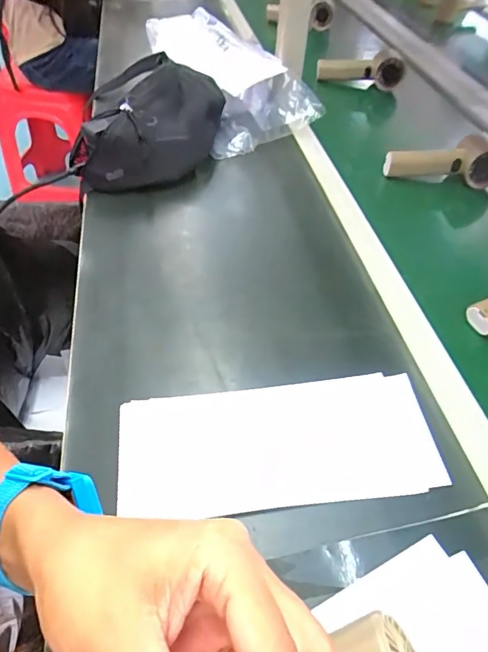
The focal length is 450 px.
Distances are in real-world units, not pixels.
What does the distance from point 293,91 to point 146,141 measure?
256mm

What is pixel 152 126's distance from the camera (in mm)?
591

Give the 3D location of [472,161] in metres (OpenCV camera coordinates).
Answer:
(0.310, -0.223, 0.615)

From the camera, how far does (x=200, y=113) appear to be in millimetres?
624

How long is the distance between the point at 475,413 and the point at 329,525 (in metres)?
0.157

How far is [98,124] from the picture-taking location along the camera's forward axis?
56.1 centimetres

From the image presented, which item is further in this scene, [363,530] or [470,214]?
[470,214]

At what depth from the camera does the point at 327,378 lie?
0.390m

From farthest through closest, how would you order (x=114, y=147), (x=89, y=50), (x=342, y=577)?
(x=89, y=50) → (x=114, y=147) → (x=342, y=577)

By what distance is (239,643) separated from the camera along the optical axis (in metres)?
0.141

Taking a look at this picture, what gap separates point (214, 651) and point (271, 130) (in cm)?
65.5

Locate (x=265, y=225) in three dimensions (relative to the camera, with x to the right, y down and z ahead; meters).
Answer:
(0.026, -0.121, 0.543)

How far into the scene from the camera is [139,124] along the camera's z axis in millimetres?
577

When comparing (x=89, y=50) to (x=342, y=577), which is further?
(x=89, y=50)

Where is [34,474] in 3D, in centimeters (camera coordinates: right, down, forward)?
(-10.5, 7.4, 22.4)

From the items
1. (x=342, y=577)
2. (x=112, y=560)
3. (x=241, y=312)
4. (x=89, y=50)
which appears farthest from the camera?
(x=89, y=50)

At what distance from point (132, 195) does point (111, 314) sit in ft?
0.711

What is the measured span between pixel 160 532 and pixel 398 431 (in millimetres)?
286

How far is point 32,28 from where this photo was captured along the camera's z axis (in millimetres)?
1284

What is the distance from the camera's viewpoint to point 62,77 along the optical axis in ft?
4.439

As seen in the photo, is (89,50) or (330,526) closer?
(330,526)

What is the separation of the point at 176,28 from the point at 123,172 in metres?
0.401

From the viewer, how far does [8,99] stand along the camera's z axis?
1474 millimetres
